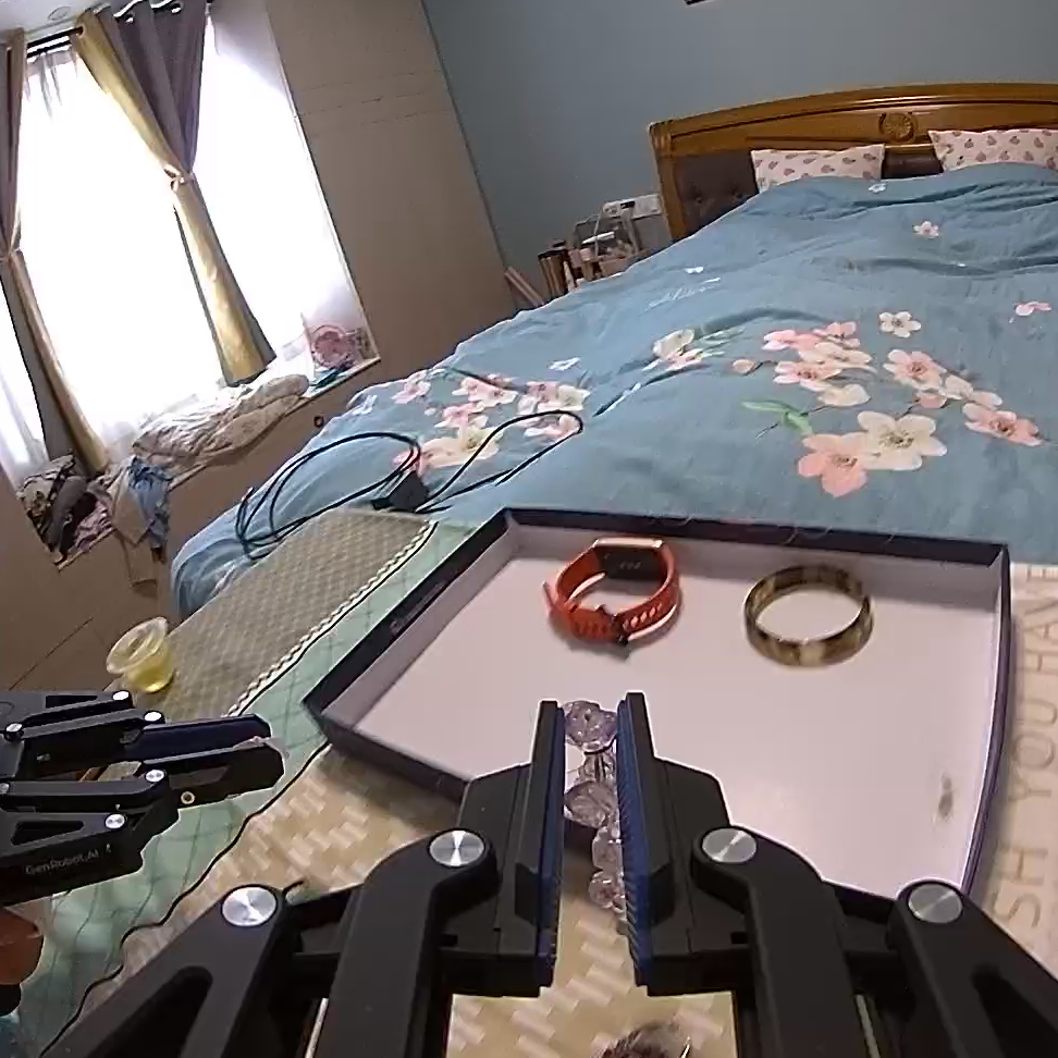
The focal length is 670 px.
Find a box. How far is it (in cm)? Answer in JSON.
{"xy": [862, 763], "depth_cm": 23.4}
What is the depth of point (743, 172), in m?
1.957
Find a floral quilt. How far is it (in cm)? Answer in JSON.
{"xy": [983, 355], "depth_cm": 72.2}
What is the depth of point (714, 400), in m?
0.654
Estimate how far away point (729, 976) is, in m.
0.064
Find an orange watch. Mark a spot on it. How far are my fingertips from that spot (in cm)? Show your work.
Where the fingertips would meet: pixel (590, 741), depth ≈ 12.9 cm
Orange watch: pixel (644, 562), depth ≈ 35.8 cm
Ahead = object depth - fingertip depth = 35.8 - 12.9 = 22.9 cm
Right of the fingertips ≈ 3.1 cm
Down from the fingertips ≈ -3.4 cm
Distance = sqrt(ahead^2 + right^2 + down^2) = sqrt(22.9^2 + 3.1^2 + (-3.4)^2) = 23.4 cm
